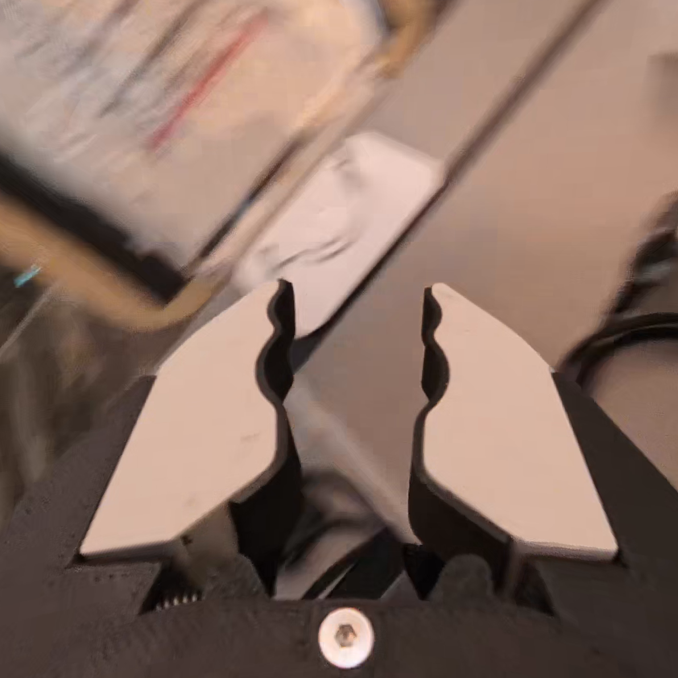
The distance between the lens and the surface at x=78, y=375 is 212 centimetres.
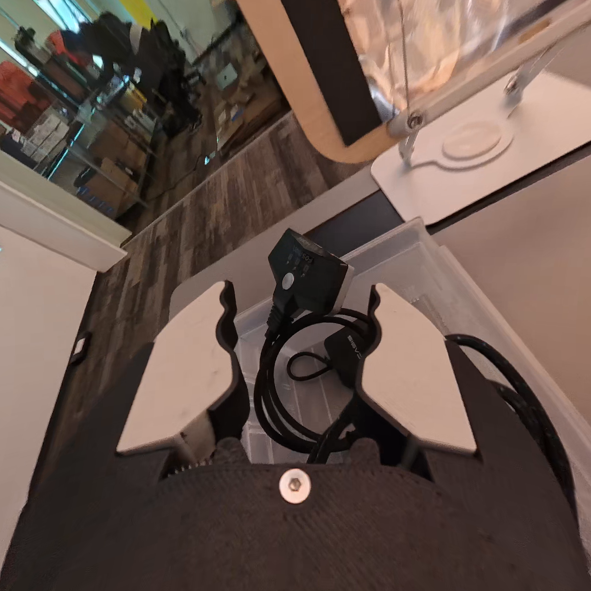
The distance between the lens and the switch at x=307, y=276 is 20 centimetres.
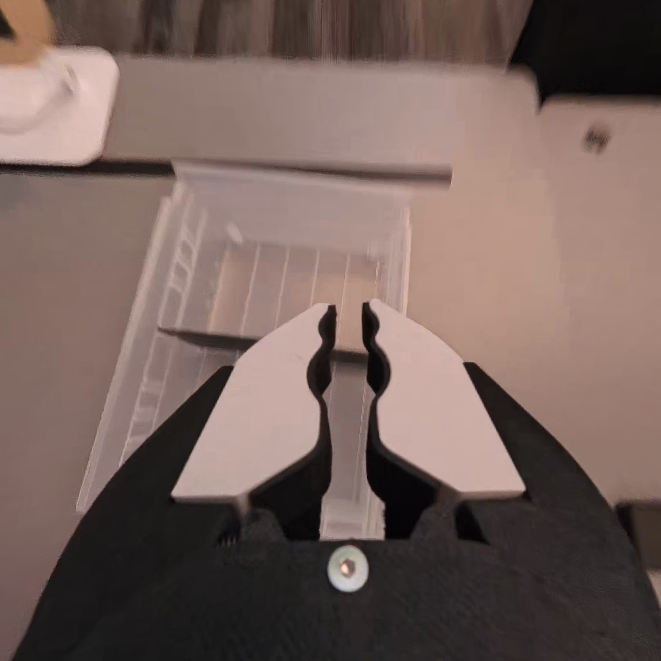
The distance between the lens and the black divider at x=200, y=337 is 32 centimetres.
